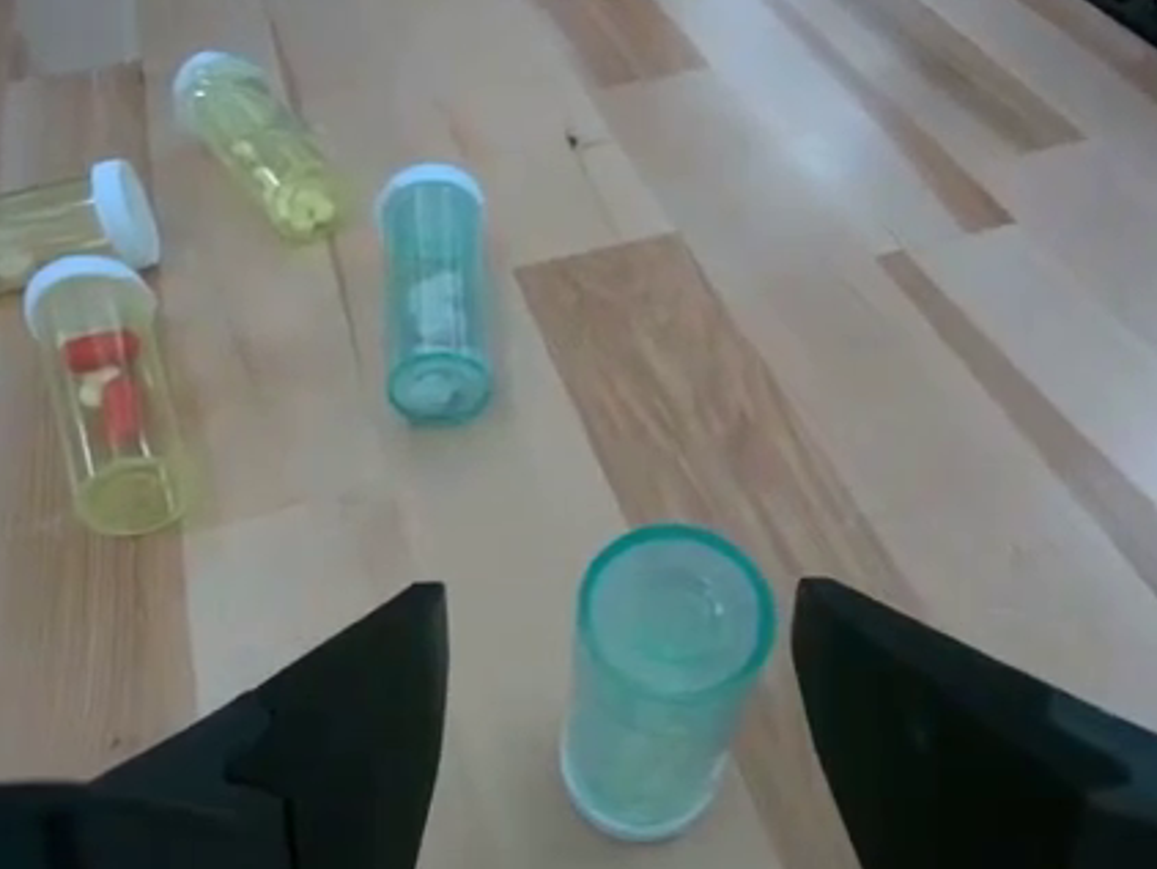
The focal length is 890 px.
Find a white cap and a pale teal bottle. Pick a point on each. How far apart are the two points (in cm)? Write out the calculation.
White cap: at (119, 196), depth: about 21.3 cm
Pale teal bottle: at (673, 640), depth: about 10.1 cm
Gap across the image: about 14.5 cm
Depth gap = 21.3 - 10.1 = 11.2 cm
Distance = sqrt(gap across the image^2 + depth gap^2) = sqrt(14.5^2 + 11.2^2) = 18.3 cm
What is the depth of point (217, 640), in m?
0.167
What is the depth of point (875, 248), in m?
0.231
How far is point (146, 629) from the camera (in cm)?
16.9
